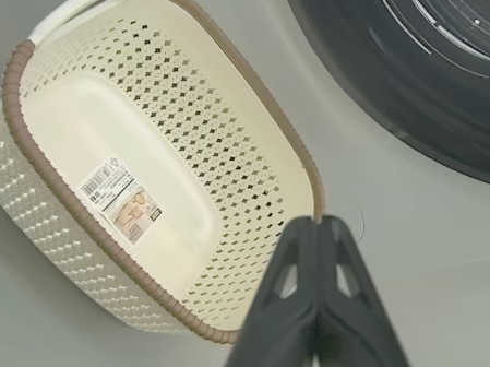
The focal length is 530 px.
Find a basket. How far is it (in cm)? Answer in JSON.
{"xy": [152, 176], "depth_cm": 57.8}
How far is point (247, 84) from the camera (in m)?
0.54
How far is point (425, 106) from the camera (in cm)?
45.8
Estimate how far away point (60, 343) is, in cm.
46.4
